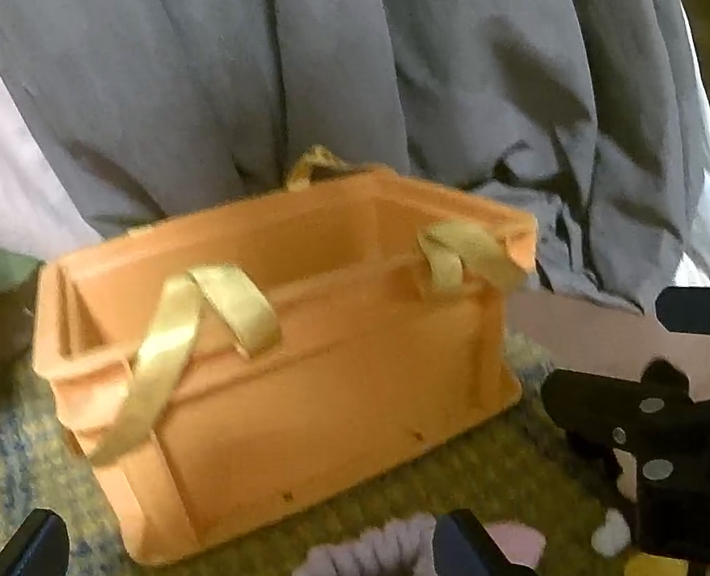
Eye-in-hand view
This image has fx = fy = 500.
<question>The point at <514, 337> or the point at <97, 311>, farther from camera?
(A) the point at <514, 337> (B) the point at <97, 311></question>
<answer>(A)</answer>
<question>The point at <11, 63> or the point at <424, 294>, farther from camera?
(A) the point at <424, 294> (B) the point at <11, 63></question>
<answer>(B)</answer>
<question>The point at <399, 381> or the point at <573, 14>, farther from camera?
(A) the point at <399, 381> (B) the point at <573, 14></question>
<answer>(B)</answer>
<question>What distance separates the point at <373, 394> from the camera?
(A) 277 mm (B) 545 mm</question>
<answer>(A)</answer>
